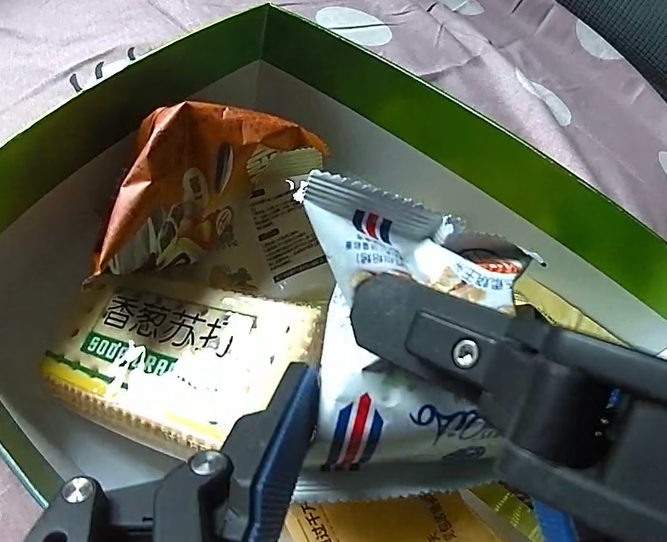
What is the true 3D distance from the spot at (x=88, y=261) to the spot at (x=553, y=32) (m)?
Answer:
0.528 metres
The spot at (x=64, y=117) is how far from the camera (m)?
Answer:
0.153 metres
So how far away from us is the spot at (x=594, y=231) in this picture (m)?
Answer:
0.184 metres
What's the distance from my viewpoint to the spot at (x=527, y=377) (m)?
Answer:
0.062 metres
